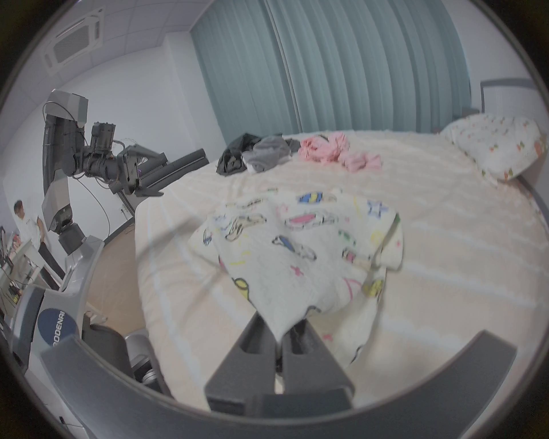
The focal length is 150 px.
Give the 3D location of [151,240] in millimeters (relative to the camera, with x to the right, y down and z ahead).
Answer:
(-343, 58, 339)

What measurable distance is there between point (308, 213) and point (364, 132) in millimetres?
1081

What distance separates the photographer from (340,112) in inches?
45.54

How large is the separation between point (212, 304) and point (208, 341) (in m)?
0.046

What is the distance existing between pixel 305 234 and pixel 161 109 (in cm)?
299.7

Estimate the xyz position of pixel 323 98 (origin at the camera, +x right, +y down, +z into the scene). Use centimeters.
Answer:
(48.1, -119.1, 116.3)

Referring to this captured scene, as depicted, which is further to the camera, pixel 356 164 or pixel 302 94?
pixel 302 94

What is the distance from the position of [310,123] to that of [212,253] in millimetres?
1707

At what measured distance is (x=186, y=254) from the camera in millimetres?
252

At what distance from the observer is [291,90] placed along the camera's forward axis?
1273 mm

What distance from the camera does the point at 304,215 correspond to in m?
0.161

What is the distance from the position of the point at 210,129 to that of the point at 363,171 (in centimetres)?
275.4

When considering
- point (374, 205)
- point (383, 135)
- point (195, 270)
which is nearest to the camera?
point (374, 205)

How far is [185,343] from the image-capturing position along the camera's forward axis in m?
0.122

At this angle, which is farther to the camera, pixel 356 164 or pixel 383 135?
pixel 383 135

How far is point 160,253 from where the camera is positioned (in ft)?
0.914

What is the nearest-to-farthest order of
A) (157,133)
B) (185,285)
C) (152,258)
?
1. (185,285)
2. (152,258)
3. (157,133)

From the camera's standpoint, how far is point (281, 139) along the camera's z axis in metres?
0.597

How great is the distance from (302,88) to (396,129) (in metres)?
1.002

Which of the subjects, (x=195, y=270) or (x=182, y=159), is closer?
(x=195, y=270)

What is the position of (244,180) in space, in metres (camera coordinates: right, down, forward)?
(-0.101, -0.134, 0.489)

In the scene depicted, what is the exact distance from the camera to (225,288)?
0.176 meters

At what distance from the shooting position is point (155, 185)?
1870 millimetres
